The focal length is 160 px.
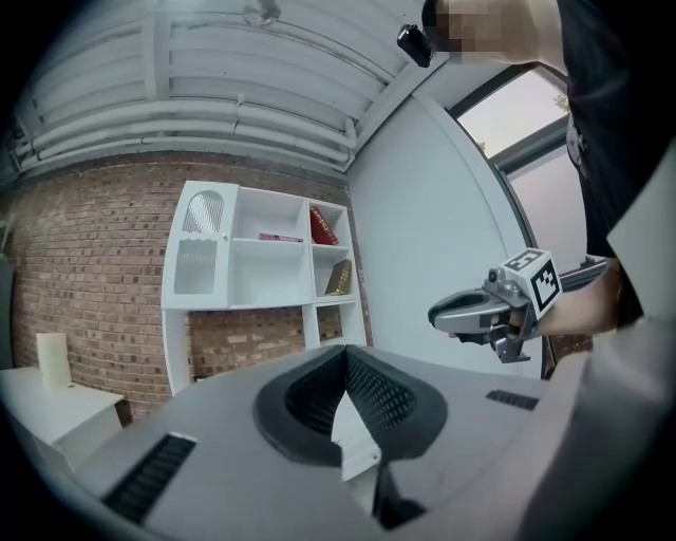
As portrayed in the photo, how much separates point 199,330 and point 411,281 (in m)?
1.33

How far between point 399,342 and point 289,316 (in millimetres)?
787

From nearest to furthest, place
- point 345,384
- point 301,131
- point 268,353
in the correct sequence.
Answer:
point 345,384 < point 268,353 < point 301,131

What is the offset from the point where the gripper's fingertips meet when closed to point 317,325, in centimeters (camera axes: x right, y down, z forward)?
(-12.4, 24.2, 68.0)

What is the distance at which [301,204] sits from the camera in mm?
974

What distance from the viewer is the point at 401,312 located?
104.1cm

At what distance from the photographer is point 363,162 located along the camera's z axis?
1382 millimetres

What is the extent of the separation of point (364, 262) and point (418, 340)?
0.76m

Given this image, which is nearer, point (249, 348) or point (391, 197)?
point (249, 348)

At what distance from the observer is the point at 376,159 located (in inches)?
48.56

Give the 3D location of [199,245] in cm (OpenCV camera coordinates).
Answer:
(-63.0, -10.3, 57.5)

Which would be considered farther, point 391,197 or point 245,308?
point 391,197

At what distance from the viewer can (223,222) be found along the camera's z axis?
2.131 ft

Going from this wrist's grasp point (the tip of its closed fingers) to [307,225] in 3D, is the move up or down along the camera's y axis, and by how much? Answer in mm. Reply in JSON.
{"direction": "up", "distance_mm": 306}

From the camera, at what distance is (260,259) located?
937mm

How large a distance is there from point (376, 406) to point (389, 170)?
140.3 cm

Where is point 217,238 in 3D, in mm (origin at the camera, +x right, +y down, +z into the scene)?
(-563, -139, 621)

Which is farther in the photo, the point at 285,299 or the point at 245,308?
the point at 285,299

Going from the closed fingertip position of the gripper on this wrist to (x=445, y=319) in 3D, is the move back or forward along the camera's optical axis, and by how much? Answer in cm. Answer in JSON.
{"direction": "forward", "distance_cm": 7.0}

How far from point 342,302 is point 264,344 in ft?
1.84

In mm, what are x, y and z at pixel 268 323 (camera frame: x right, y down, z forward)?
(-451, 351, 934)

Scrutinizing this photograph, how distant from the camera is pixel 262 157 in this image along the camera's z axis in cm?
117.7

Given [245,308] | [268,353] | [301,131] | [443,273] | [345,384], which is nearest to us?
[345,384]

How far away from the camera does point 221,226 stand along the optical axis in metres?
0.64

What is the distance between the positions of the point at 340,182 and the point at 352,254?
39.61 inches

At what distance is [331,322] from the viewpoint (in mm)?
1146

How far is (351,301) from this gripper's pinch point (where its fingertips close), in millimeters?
818
